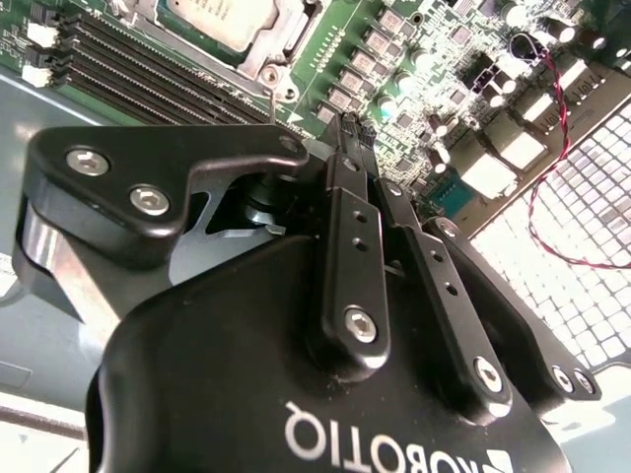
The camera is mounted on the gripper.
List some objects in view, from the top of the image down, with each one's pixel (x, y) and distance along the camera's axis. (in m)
black memory slot: [150, 58]; 0.186 m
black memory slot: [107, 59]; 0.185 m
green motherboard: [401, 65]; 0.187 m
black memory slot: [91, 69]; 0.188 m
black memory slot: [89, 85]; 0.193 m

